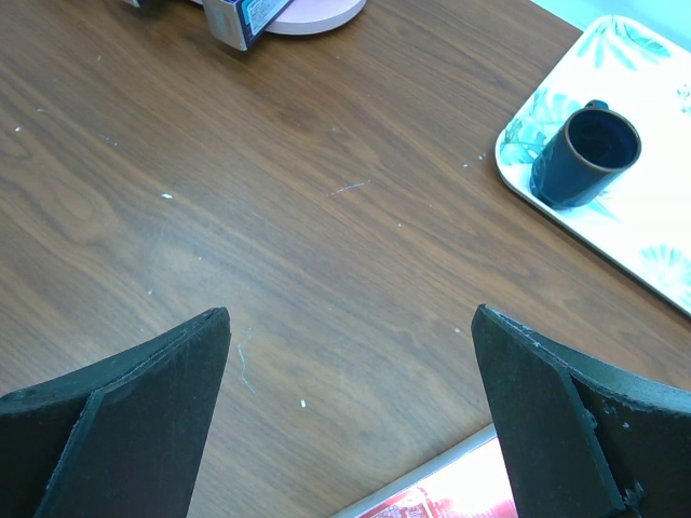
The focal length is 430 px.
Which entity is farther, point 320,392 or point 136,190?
point 136,190

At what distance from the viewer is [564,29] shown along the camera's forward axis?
1.669 ft

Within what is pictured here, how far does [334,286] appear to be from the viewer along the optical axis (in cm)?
36.0

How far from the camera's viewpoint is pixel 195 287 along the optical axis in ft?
1.134

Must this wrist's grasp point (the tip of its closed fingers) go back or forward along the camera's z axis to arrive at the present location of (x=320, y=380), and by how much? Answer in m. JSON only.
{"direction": "forward", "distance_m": 0.182}

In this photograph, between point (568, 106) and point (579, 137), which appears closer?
point (579, 137)

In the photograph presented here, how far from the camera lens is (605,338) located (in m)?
0.371

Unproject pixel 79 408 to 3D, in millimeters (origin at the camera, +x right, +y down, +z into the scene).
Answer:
(-46, 24, 71)

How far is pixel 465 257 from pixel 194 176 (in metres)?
0.255

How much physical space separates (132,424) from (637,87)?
0.589 m

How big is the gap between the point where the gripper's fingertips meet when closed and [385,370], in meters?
0.203

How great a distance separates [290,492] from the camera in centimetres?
30.1

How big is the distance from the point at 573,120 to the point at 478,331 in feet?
0.949

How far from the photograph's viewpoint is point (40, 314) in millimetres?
324

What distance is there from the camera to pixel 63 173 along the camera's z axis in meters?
0.368

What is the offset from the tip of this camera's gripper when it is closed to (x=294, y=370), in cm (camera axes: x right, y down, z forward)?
(-4.5, 6.4, 18.2)

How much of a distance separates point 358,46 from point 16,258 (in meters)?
0.382

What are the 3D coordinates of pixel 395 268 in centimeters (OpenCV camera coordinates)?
(3.6, 0.2, 37.2)

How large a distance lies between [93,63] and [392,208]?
0.327 m

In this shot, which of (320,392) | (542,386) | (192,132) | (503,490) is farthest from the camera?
(192,132)

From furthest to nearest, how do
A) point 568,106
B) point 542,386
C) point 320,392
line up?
point 568,106
point 320,392
point 542,386

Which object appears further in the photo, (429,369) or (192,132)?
(192,132)

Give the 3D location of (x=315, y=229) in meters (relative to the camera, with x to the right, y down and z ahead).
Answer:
(-0.034, -0.032, 0.377)

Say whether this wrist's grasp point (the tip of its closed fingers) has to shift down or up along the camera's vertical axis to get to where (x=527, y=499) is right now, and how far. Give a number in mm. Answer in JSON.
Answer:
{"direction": "down", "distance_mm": 39}

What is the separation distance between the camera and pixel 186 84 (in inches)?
16.37

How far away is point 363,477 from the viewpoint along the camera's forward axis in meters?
0.310

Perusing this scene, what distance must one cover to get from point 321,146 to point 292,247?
10.9cm
